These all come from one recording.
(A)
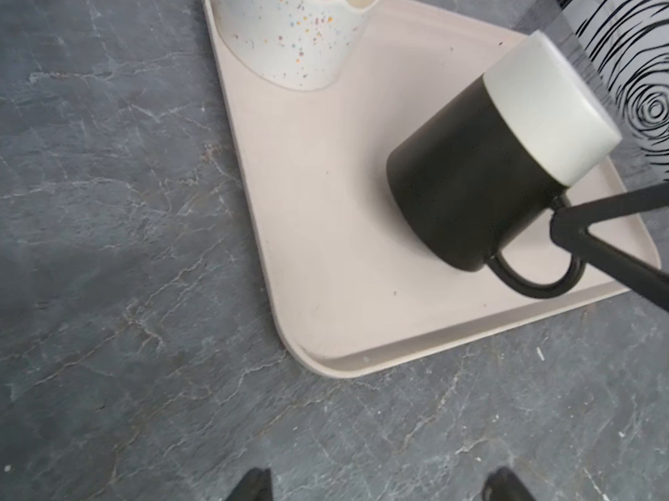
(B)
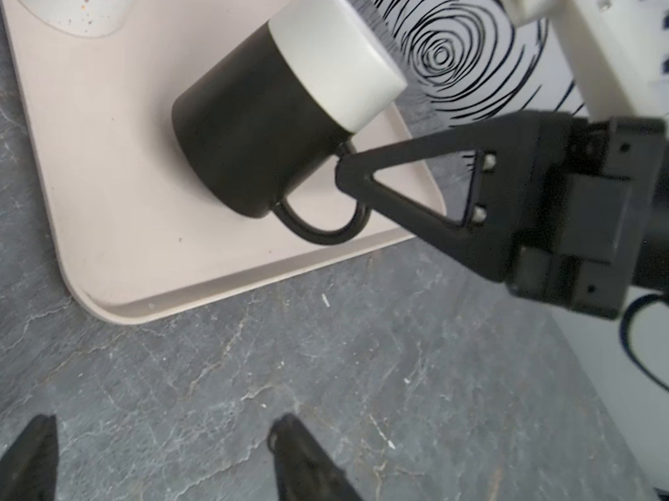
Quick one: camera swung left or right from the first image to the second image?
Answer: right
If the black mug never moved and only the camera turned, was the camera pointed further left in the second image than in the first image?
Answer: no
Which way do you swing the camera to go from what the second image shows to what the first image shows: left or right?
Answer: left
